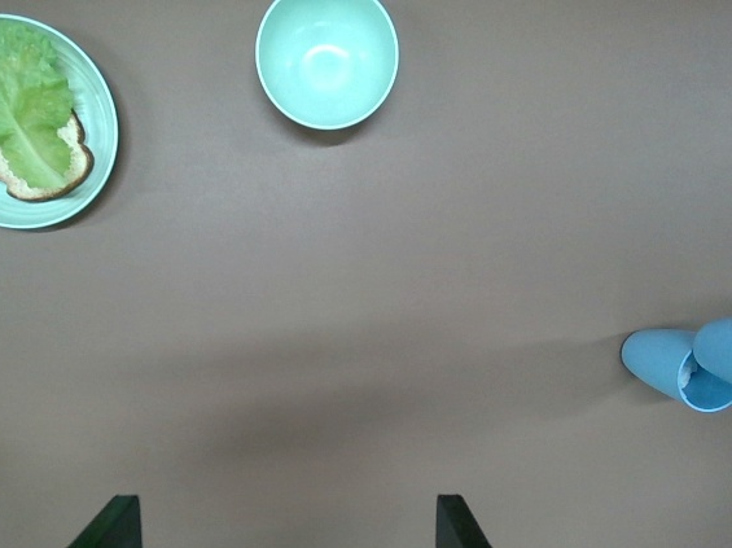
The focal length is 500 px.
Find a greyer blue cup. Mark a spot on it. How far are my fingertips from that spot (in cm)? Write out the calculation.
Where the fingertips would meet: at (289, 506), depth ≈ 16.4 cm
Greyer blue cup: at (658, 355), depth ≈ 54.2 cm
Ahead = object depth - fingertip depth = 54.2 - 16.4 = 37.8 cm
Right of the fingertips ≈ 37.8 cm
Down from the fingertips ≈ -2.0 cm
Total distance = √(ahead² + right² + down²) = √(37.8² + 37.8² + (-2.0)²) = 53.5 cm
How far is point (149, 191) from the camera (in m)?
0.532
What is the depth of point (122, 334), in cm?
55.5
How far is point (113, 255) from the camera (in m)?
0.540
